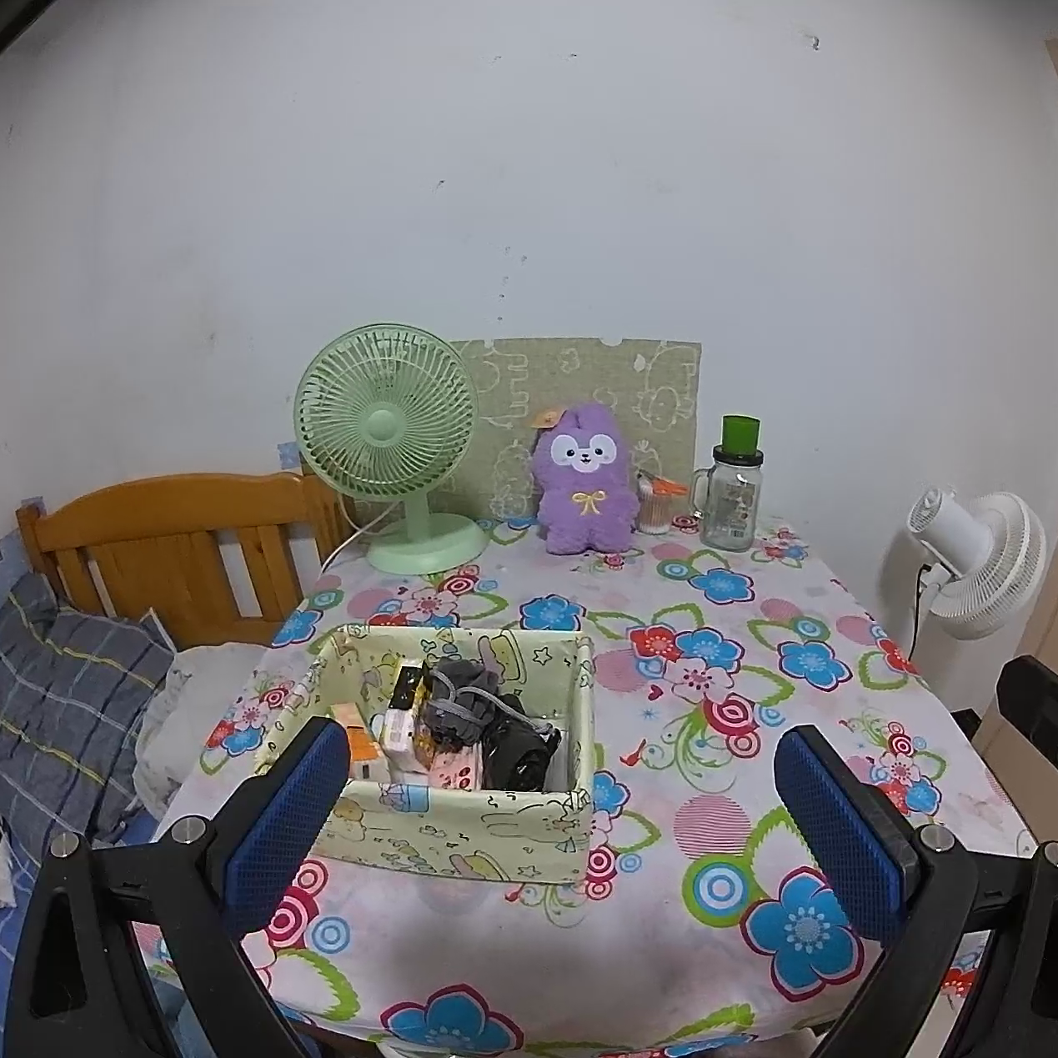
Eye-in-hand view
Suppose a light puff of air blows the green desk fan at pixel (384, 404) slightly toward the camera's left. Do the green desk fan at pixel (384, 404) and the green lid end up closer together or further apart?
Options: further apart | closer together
further apart
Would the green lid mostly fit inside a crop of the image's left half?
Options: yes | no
no
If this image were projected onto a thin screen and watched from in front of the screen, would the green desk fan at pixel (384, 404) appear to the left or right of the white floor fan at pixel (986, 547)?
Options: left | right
left
